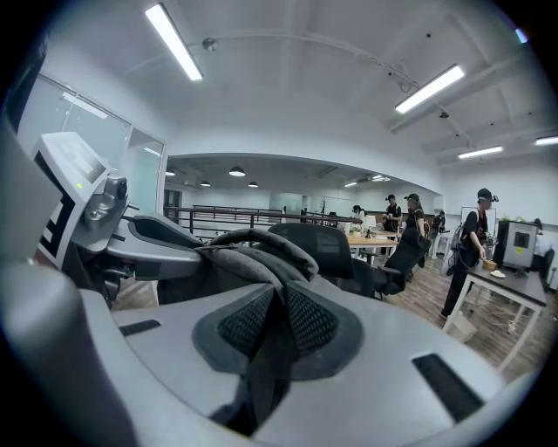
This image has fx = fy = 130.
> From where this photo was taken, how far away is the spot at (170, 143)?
216.9 centimetres.
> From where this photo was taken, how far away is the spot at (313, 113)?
229.5 centimetres.
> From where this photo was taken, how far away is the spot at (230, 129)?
224.4 centimetres.
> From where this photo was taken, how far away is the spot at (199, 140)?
222.3 centimetres.
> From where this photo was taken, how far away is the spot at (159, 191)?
219.3 centimetres.
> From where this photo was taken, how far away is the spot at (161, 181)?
219.3 centimetres.
